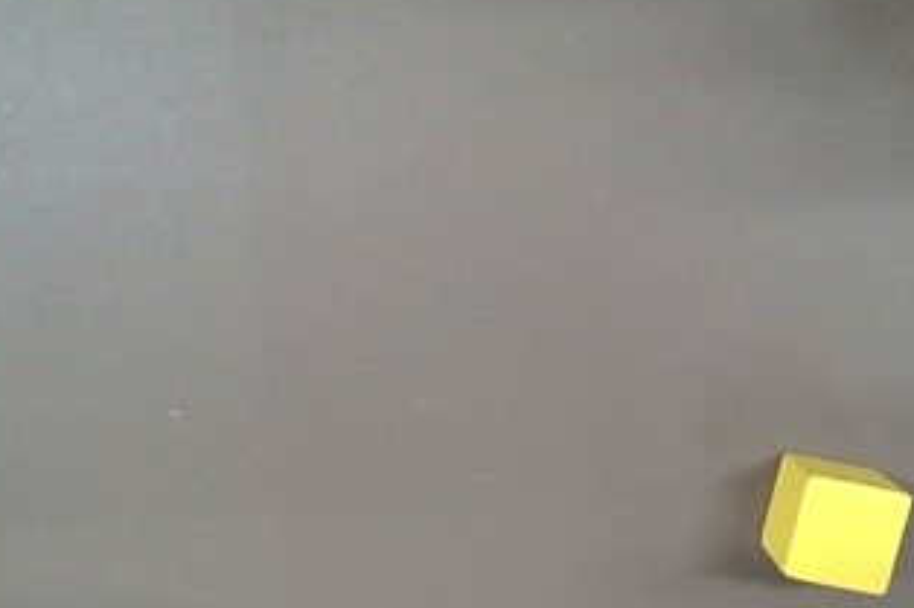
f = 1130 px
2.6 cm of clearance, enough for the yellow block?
No.
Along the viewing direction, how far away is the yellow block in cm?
51.1 cm.
